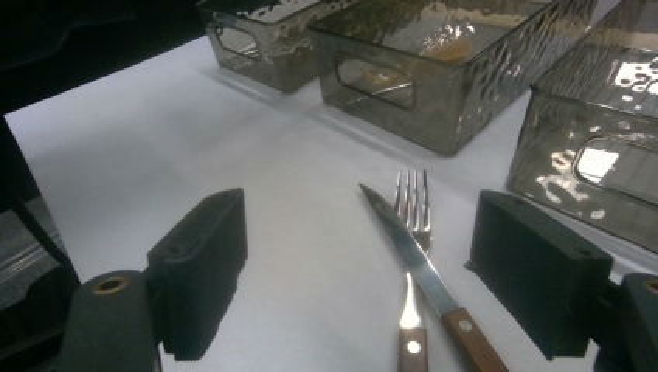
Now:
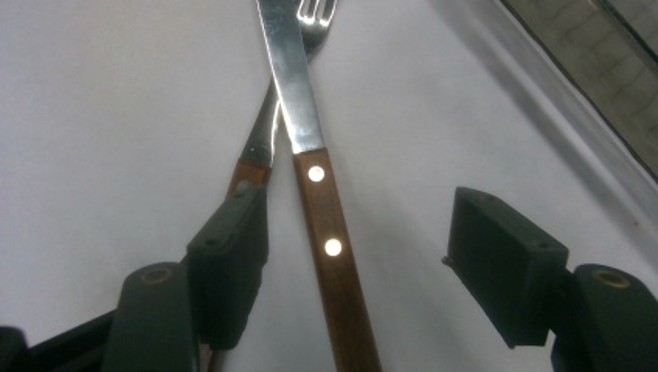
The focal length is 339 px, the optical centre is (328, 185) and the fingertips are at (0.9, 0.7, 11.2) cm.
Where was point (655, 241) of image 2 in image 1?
out of view
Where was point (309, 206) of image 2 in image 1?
[469, 351]
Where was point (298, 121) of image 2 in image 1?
[435, 294]
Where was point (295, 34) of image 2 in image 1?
[412, 239]
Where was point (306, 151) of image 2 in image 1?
[450, 311]
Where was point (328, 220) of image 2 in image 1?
[488, 358]
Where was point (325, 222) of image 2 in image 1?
[486, 360]
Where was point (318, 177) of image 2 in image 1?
[468, 328]
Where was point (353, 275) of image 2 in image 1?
out of view
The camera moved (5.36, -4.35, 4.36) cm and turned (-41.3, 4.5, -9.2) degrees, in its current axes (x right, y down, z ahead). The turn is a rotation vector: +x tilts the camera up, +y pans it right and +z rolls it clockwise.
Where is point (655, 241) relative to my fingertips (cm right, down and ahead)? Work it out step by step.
In image 1: out of view, so can't triangulate
Estimated depth ≈ 13.5 cm
Right of the camera ≈ 13.2 cm
Down from the camera ≈ 2.2 cm
Offset = (right, down, depth) - fingertips = (13.2, 2.2, 13.5) - (0.9, 0.7, 11.2) = (12.3, 1.5, 2.3) cm
Between the fingers? no
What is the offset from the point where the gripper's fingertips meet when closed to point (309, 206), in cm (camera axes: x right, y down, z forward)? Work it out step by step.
In image 1: (469, 351)
Lens distortion: small
Corrected for the turn = (469, 351) rotated by (41.3, -4.5, 9.2) degrees = (421, 109)
Disparity in x = 421 - 309 = 112 px
Pixels from centre = 421 - 328 = 93 px
Depth = (focal length * move right - pixels from centre * move ahead) / disparity = (339 * 5.36 - 93 * 4.36) / 112 = (1817.04 - 405.48) / 112 = 1411.56 / 112 = 12.6 cm
Right of the camera = (x - centre x) * depth / focal length = (309 - 328) * 12.6 / 339 = -0.7 cm
Down from the camera = (y - centre y) * depth / focal length = (206 - 185) * 12.6 / 339 = 0.8 cm
Offset = (right, down, depth) - fingertips = (-0.7, 0.8, 12.6) - (0.9, 0.7, 11.2) = (-1.6, 0.1, 1.4) cm
Between the fingers? maybe
